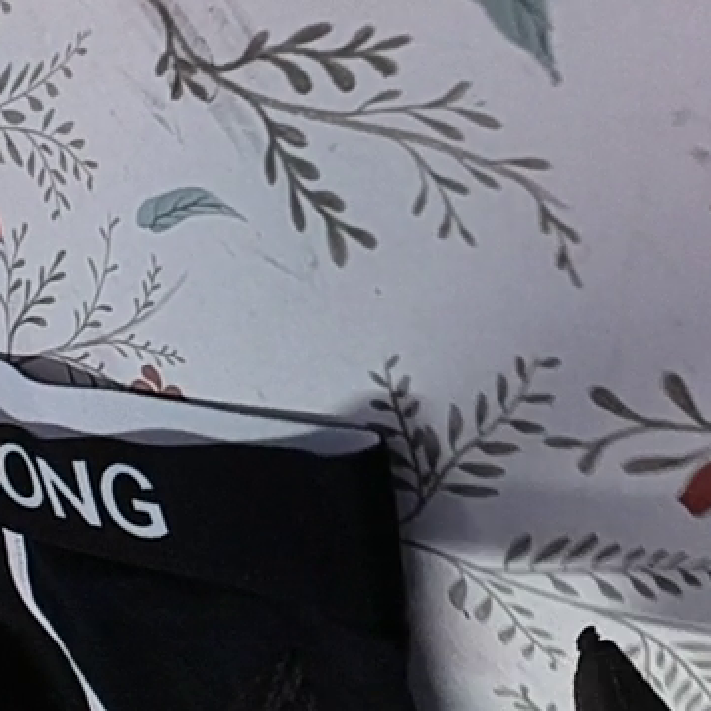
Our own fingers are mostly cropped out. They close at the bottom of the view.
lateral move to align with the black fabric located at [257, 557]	left by 3.5 cm
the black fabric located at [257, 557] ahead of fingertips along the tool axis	2.9 cm
